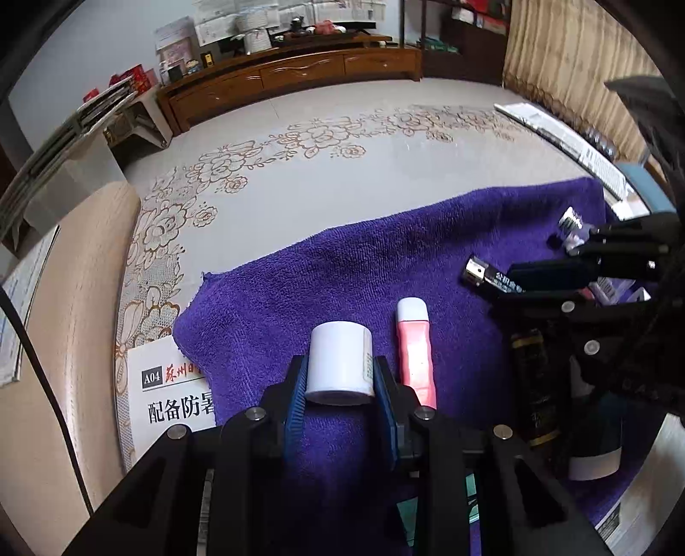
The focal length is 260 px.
<question>Please verify whether the lens is less than 17 centimeters from the pink tube at pixel (415, 350). Answer in JSON.</question>
<answer>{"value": true}</answer>
<question>How far does the camera sit from the purple towel at pixel (334, 265)? (in centimeters) Answer in JSON.</question>
<answer>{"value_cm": 13.2}</answer>
<question>Which is at a greater distance from the camera, the spot at (365, 216) or the white bottle at pixel (338, 363)? Answer in JSON.</question>
<answer>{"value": "spot at (365, 216)"}</answer>
<question>Is it more than 7 centimeters from the camera to the spot at (159, 420)? Answer in JSON.</question>
<answer>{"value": true}</answer>
<question>Check: the spot at (147, 287) nearer than 8 centimeters to camera? Answer in JSON.</question>
<answer>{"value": false}</answer>
<question>Estimate the distance from the camera to the spot at (153, 303). (in centimeters) Answer in JSON.</question>
<answer>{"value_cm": 16.4}</answer>
